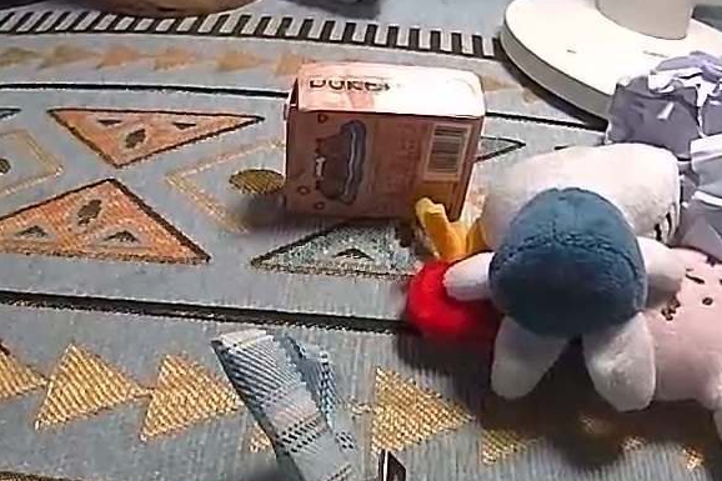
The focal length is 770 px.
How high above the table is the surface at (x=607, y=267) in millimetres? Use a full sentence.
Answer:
Relative to the table, the height of the surface at (x=607, y=267) is 42 mm.
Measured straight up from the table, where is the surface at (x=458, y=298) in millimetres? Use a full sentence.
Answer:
Relative to the table, the height of the surface at (x=458, y=298) is 15 mm.
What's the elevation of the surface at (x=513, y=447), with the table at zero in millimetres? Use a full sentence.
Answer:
Relative to the table, the height of the surface at (x=513, y=447) is 0 mm.
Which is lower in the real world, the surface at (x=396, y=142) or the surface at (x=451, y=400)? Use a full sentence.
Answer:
The one that's lower is the surface at (x=451, y=400).
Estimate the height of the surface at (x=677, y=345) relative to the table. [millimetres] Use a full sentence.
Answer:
Relative to the table, the height of the surface at (x=677, y=345) is 24 mm.
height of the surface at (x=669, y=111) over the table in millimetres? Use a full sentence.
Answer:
Measured up from the table, the surface at (x=669, y=111) is at 39 mm.
